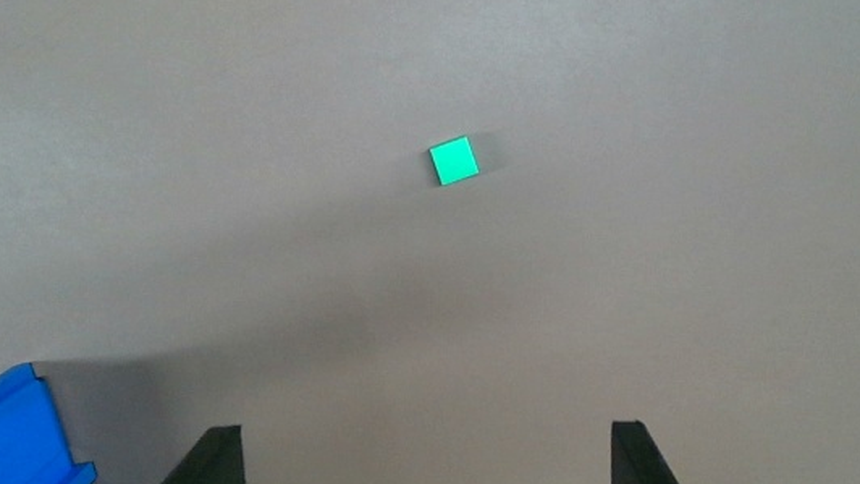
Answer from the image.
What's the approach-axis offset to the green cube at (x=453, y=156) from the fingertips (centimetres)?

About 41.8 cm

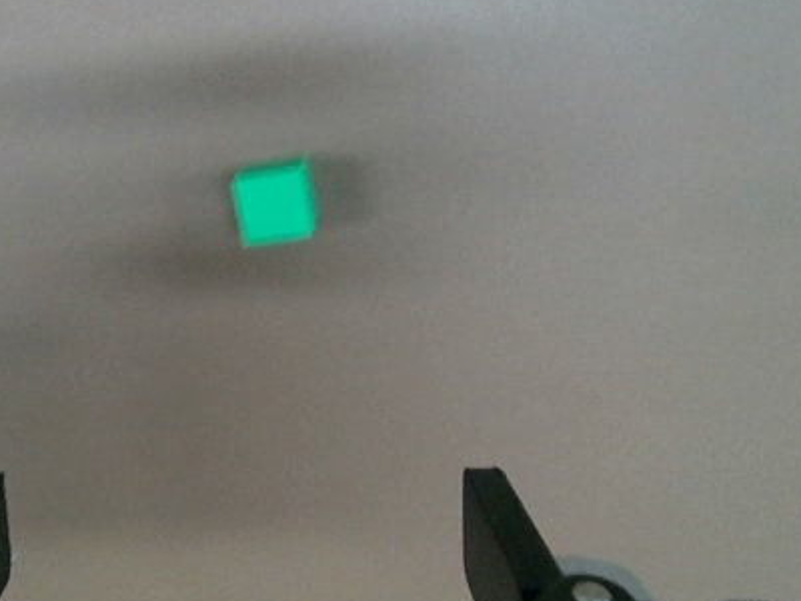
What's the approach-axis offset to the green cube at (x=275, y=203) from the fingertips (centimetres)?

About 23.2 cm

